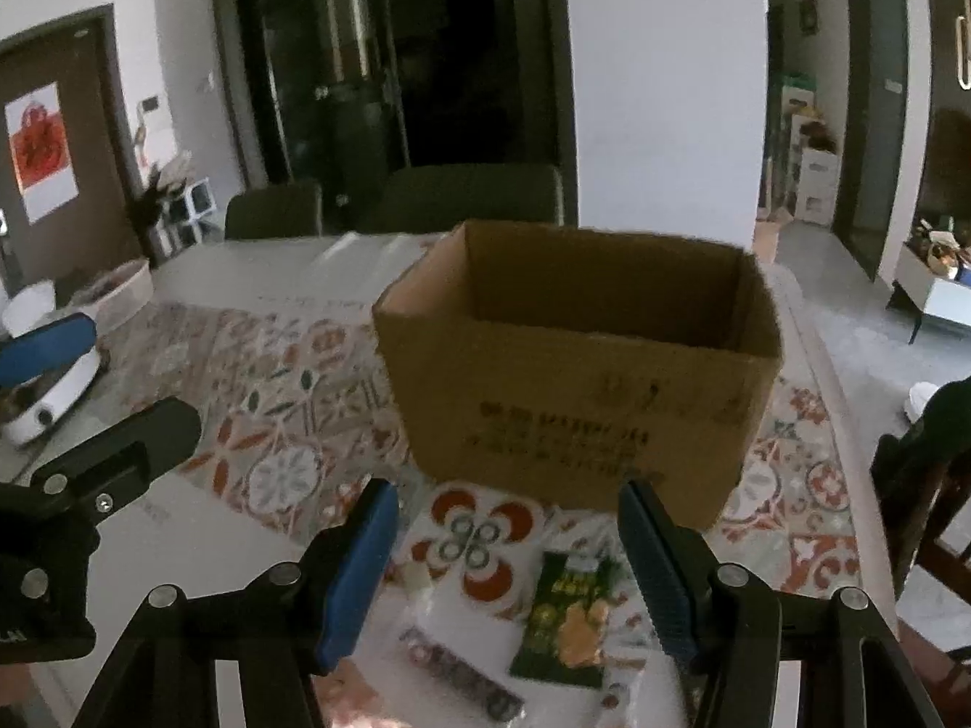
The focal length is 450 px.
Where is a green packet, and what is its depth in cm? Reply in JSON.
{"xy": [559, 650], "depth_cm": 21.8}
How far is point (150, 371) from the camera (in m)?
0.510
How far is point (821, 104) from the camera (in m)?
2.516
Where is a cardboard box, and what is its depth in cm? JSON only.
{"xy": [556, 361], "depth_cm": 22.7}
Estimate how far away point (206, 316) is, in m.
0.626
